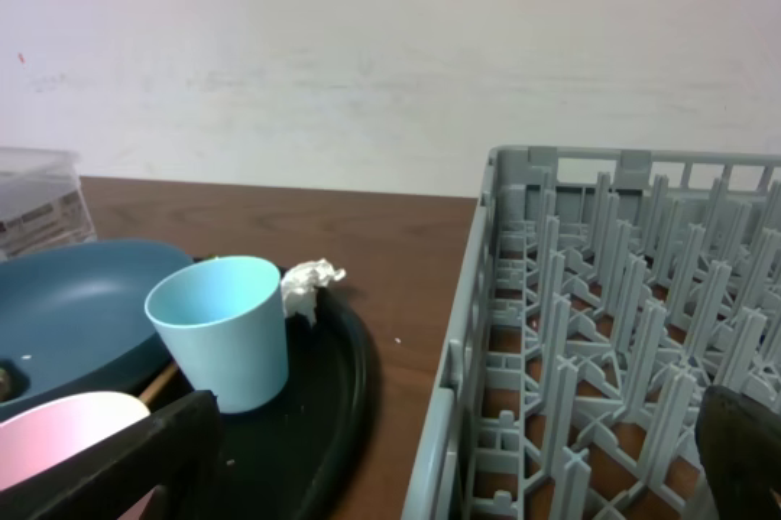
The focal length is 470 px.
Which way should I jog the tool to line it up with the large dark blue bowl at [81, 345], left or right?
Pretty sure it's left.
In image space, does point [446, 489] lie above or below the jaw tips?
Point [446, 489] appears below the jaw tips in the frame.
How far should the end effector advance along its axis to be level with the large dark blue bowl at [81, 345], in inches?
9.0 in.
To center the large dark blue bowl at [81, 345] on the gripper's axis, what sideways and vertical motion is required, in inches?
You'd move 11.7 in to the left and 5.6 in down.
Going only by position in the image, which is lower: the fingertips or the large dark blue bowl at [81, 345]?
In the image, the fingertips appear lower than the large dark blue bowl at [81, 345].
